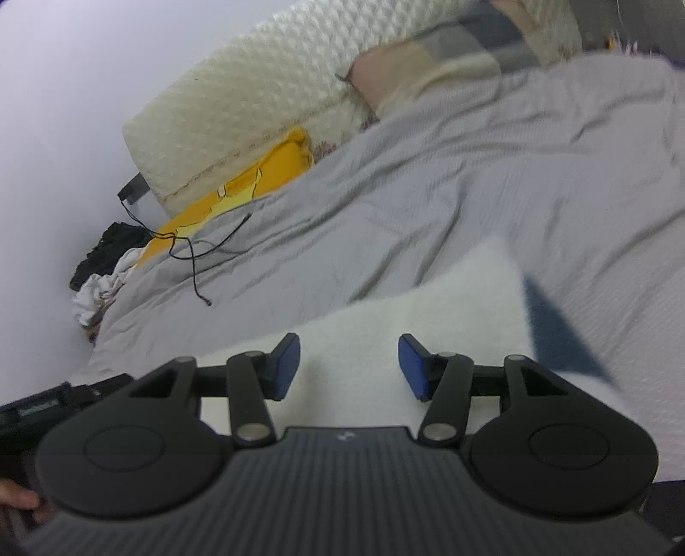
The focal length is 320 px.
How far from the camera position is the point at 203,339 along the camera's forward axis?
0.429 meters

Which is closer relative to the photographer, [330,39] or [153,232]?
[330,39]

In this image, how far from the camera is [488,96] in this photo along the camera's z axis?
1.910 feet

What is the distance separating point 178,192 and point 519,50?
1.244 meters

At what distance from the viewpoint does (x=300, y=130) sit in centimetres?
93.1

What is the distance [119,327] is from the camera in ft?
1.953

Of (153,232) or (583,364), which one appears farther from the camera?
(153,232)

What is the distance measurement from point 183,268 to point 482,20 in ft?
3.581

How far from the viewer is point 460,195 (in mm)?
389

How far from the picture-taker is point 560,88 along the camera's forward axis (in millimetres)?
491

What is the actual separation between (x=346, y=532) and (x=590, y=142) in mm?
520

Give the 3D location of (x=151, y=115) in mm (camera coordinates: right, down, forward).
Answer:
(-702, -534, 881)

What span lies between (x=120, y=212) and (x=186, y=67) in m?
0.689

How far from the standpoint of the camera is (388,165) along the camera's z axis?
0.541 metres

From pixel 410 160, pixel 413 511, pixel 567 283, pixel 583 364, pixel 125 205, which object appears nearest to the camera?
pixel 413 511

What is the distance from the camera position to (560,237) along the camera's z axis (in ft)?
0.792

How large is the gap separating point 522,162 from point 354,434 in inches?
17.44

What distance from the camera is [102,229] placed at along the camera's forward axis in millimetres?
1146

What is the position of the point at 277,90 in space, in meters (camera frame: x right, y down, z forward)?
(-0.224, -0.557, 0.886)

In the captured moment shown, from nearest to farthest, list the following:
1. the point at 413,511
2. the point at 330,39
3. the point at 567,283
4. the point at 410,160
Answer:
1. the point at 413,511
2. the point at 567,283
3. the point at 410,160
4. the point at 330,39

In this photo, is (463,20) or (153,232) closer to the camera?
(463,20)

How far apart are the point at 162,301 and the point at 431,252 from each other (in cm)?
57.0

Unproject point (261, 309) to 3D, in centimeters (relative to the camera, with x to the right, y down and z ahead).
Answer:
(-11.8, 6.3, 41.8)
